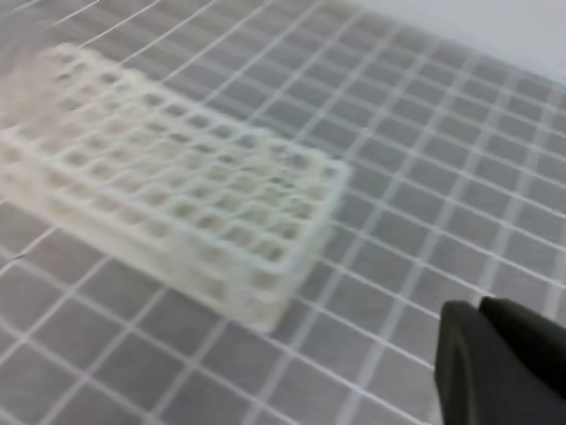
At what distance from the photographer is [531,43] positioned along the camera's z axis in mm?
560

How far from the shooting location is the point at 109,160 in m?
0.362

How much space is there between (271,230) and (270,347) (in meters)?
0.076

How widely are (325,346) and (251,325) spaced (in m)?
0.048

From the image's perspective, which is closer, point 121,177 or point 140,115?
point 121,177

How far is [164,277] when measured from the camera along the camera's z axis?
1.167 ft

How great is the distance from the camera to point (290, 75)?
54.3 cm

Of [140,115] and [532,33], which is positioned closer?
[140,115]

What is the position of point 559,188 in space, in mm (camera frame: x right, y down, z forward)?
(248, -34, 471)

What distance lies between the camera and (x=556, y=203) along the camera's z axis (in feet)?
1.502

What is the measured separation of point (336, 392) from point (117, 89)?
262 mm

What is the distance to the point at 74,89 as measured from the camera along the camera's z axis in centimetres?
38.6

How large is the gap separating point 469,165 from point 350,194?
12.1 centimetres

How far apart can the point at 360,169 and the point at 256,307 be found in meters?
0.183

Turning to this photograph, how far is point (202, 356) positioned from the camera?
1.071ft

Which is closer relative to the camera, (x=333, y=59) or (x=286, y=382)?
(x=286, y=382)

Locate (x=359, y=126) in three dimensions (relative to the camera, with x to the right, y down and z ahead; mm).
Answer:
(79, -93, 497)

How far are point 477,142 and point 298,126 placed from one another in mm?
167

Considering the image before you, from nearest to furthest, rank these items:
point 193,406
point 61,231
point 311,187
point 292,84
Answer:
point 193,406 → point 311,187 → point 61,231 → point 292,84

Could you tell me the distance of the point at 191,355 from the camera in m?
0.326

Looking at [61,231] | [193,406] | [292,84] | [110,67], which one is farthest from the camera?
[292,84]

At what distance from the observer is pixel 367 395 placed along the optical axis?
0.322 meters

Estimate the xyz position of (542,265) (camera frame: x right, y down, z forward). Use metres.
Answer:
(0.203, 0.028, 0.409)
